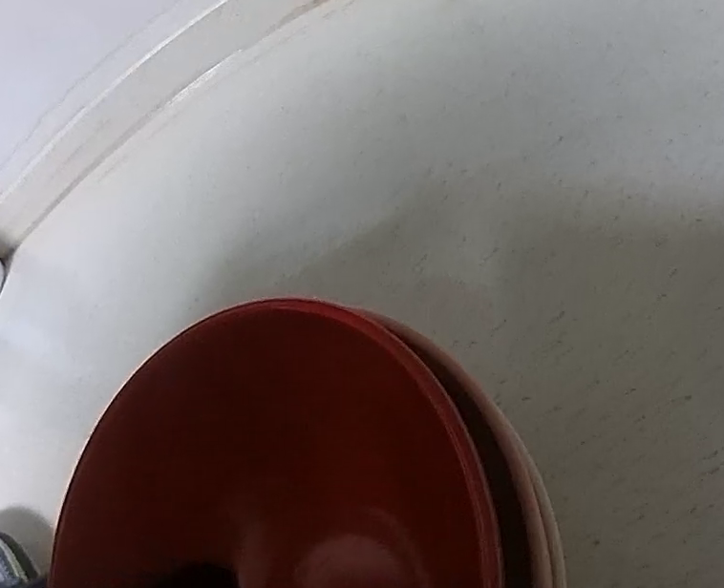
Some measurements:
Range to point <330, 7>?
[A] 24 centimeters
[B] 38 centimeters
[B]
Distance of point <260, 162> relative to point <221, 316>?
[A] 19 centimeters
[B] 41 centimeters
[A]
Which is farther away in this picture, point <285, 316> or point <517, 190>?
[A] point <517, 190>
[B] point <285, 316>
[A]
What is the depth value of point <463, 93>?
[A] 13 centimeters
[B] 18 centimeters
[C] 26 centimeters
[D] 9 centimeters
[C]
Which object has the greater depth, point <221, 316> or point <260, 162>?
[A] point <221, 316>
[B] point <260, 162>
[B]
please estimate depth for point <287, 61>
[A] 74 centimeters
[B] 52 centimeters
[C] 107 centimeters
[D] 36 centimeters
[D]
